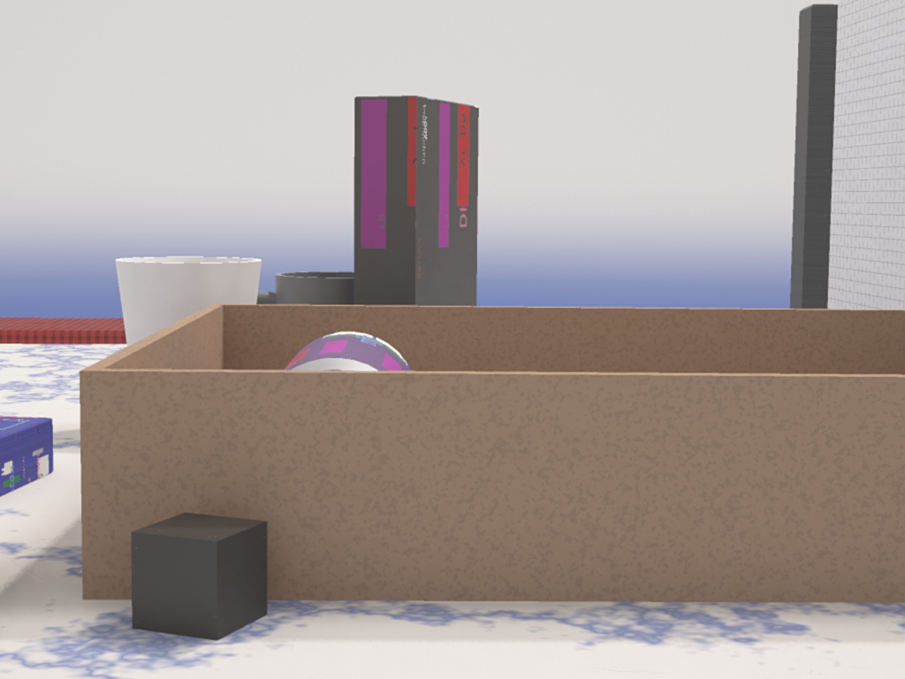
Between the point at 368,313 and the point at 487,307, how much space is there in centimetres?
6.2

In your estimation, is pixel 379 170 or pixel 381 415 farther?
pixel 379 170

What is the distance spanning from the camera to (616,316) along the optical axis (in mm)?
766

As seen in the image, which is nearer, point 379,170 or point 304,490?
point 304,490

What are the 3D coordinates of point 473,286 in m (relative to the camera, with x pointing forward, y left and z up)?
(0.883, -0.013, 0.032)

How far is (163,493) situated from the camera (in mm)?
473

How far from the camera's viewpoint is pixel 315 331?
2.506 ft

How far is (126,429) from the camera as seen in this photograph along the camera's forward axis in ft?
1.546

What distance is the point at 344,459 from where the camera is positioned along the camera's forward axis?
0.473m

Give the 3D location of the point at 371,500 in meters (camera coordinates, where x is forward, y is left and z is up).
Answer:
(0.475, 0.026, -0.052)

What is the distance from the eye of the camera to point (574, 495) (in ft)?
1.562

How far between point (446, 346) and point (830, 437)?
1.041ft

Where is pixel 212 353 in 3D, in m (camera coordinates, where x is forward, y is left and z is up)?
(0.725, 0.119, -0.007)

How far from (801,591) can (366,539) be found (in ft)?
0.472

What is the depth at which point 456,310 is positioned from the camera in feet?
2.507

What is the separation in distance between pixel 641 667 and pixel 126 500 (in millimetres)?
175

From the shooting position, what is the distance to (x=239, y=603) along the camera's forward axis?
0.444 meters

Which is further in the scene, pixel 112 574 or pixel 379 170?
pixel 379 170

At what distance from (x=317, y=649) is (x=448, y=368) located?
0.351 metres

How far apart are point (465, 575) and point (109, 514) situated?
117 millimetres

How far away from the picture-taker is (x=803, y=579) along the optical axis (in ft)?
1.576
